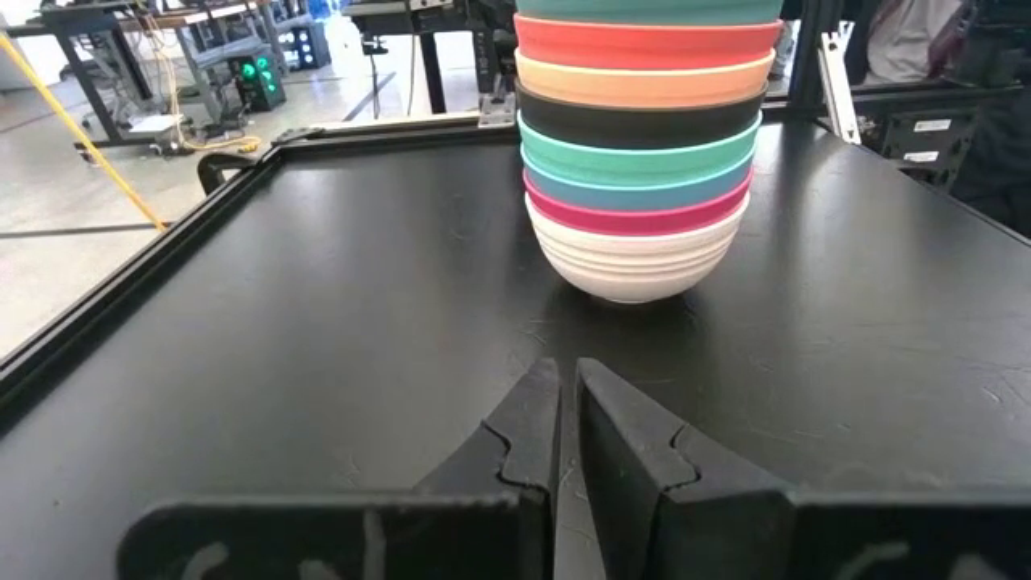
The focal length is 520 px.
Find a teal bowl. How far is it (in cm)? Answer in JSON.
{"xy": [609, 168], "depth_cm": 28.4}
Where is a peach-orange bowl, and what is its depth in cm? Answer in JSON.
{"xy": [606, 87], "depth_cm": 26.0}
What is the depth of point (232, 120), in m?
4.58
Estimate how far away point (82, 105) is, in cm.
476.2
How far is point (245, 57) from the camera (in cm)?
483.8
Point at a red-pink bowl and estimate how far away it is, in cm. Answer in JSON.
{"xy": [679, 219], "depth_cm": 30.0}
